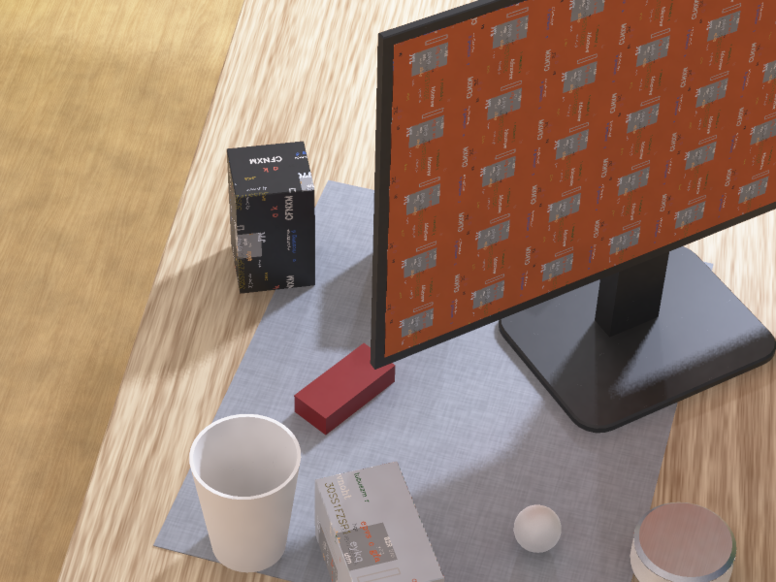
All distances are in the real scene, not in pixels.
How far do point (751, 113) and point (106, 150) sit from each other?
1.445 m

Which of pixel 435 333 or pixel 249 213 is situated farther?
pixel 249 213

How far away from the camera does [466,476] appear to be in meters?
1.722

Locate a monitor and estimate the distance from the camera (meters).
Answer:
(575, 190), 1.643 meters

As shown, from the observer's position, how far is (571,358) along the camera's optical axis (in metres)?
1.810

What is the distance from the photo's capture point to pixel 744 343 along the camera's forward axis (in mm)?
1828

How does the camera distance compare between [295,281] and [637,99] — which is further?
[295,281]

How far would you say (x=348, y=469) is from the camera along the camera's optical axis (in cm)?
172.4

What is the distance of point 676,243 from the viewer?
5.807ft

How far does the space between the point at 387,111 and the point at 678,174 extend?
1.135 ft

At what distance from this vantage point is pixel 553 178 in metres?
1.618

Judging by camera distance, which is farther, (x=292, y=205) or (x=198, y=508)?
(x=292, y=205)

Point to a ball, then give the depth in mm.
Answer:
(537, 529), 1638 mm

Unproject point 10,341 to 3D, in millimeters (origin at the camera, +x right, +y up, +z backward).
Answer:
(-509, -69, -2666)

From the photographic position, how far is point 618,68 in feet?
5.147

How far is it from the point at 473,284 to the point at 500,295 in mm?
38

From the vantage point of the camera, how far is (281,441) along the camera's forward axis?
1617 mm

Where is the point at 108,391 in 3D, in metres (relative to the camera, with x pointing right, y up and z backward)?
(-0.369, -0.132, -2.607)

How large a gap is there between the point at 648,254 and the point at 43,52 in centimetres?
158.9
